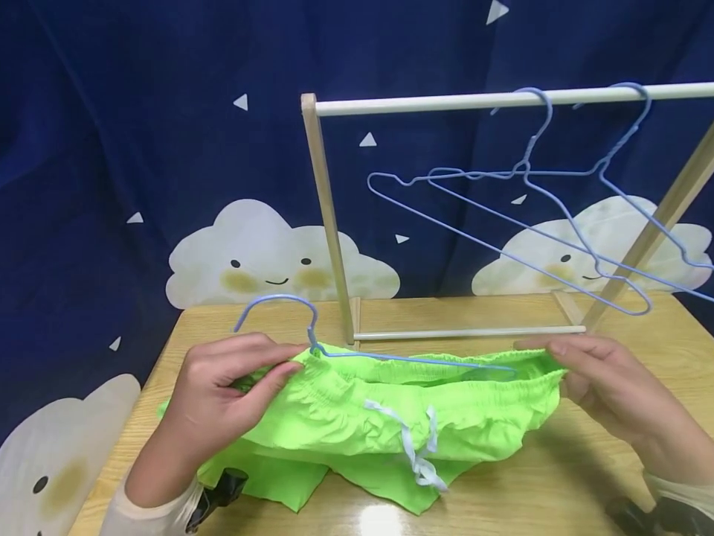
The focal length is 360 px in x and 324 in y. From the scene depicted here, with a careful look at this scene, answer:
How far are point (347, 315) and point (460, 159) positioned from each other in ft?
1.02

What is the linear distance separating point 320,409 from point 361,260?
14.48 inches

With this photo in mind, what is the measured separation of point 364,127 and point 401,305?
15.52 inches

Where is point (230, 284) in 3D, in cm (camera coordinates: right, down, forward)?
(-25.0, 3.5, 70.7)

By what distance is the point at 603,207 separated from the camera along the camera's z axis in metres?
0.56

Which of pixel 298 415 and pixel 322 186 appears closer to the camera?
pixel 298 415

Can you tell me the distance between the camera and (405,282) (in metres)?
0.69

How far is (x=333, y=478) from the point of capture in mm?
477

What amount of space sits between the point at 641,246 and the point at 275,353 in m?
0.50

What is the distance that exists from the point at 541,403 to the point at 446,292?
367 millimetres

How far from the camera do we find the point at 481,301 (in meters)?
0.71

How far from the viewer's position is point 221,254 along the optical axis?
65.8cm

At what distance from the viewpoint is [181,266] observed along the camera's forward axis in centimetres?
64.9

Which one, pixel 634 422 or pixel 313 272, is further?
pixel 313 272

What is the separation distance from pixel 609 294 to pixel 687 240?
0.19 m

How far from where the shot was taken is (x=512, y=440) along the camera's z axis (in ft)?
1.15

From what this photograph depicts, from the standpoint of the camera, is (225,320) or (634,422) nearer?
(634,422)

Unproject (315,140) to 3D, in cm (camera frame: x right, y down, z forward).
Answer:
(-4.1, -14.1, 35.5)

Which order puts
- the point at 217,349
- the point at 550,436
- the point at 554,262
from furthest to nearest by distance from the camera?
the point at 554,262 → the point at 550,436 → the point at 217,349

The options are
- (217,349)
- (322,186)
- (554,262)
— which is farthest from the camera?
(554,262)

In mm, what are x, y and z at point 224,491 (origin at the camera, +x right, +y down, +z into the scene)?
(-129, 241, 349)

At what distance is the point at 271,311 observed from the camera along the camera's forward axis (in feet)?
2.42

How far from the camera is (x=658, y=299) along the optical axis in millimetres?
706
